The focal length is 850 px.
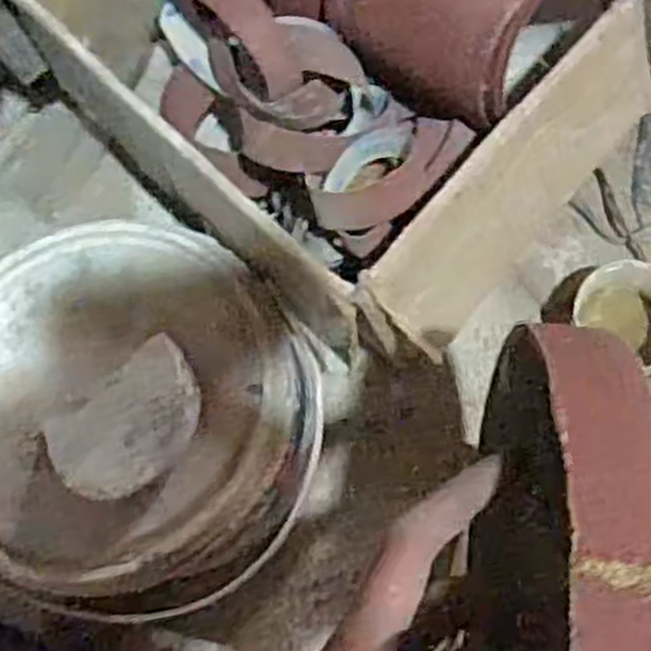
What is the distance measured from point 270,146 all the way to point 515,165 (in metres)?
0.126

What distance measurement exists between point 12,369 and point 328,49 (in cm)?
22.5

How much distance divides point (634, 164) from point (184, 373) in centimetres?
32.9

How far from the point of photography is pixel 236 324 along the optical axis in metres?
0.432

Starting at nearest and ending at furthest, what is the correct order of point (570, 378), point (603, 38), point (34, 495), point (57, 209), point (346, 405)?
point (570, 378) < point (603, 38) < point (34, 495) < point (346, 405) < point (57, 209)

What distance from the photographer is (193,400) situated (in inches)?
16.13

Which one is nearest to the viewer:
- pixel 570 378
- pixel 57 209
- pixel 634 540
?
pixel 634 540

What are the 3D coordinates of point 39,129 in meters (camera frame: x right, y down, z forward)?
(-0.200, -0.140, 0.623)

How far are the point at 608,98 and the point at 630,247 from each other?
0.431ft

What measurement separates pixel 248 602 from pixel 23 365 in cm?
18.9

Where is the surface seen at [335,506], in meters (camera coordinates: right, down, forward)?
(0.008, 0.110, 0.540)

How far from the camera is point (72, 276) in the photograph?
1.471 ft

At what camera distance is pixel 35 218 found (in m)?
0.622

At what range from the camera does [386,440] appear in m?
0.552

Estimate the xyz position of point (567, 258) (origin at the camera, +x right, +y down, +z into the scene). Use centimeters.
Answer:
(15.6, -4.3, 53.0)

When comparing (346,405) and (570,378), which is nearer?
(570,378)

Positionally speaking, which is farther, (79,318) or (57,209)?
(57,209)

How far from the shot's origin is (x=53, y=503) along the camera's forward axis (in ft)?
1.379

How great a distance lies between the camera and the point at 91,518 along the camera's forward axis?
0.413 meters

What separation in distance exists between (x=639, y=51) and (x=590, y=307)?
181 millimetres

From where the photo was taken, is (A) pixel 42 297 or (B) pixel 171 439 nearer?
(B) pixel 171 439

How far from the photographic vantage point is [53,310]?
44.6 cm

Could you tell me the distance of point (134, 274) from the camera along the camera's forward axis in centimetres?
43.9
